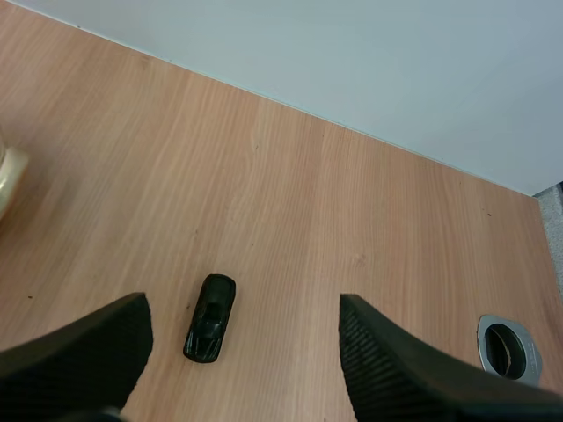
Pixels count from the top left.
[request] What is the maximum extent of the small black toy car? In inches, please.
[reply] 2.6 inches
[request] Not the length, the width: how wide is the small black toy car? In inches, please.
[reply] 1.0 inches
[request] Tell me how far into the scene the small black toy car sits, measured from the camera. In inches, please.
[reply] 10.3 inches
